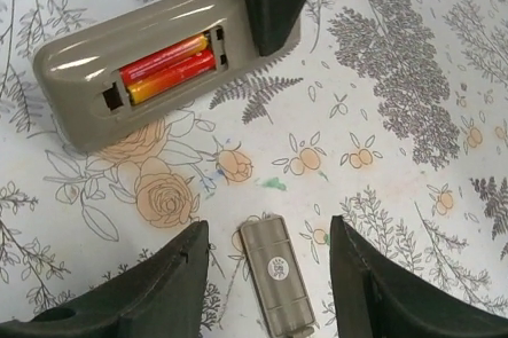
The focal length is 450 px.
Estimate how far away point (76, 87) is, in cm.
17.1
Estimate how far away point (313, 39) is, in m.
0.28
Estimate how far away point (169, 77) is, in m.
0.19
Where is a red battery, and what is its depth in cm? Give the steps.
Position in the image: (174, 54)
Edge pixels: (121, 78), (207, 39)
Size in the image = √((207 − 121)² + (78 − 39)²) = 94 px
Real size ≈ 4.1 cm
Depth = focal length × real size ÷ size in the image = 450 × 4.1 ÷ 94 = 19.6 cm
